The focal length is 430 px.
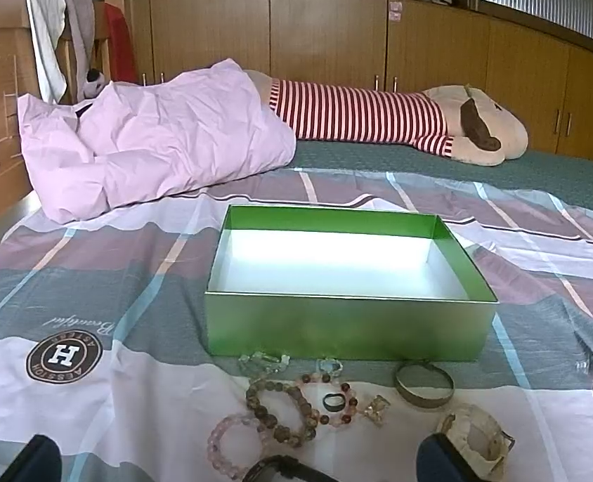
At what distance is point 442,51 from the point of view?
133.2 cm

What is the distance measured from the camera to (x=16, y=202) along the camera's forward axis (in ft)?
2.152

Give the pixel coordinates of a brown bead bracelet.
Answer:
[282, 409]

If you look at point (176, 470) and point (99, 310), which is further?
point (99, 310)

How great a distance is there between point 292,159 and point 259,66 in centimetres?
51.0

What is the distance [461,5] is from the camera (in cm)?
137.3

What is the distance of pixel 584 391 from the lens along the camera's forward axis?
1.193ft

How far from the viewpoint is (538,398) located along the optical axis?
355mm

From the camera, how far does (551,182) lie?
108.1 cm

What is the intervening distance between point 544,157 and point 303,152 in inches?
36.02

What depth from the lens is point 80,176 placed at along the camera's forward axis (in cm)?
63.4

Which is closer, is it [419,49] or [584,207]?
[584,207]

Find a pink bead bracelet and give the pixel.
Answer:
(236, 435)

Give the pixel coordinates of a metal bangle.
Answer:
(424, 385)

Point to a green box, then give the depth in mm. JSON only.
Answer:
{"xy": [343, 329], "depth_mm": 378}

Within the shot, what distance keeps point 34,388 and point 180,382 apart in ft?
0.457

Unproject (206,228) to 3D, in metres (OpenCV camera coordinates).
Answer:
(-0.134, -0.021, 0.637)

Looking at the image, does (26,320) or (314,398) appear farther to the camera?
(26,320)

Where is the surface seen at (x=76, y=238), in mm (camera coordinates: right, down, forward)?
(-330, -13, 597)

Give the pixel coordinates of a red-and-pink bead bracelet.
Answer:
(326, 400)

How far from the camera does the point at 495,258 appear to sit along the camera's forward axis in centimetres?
56.8

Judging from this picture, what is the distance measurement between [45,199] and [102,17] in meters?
0.706
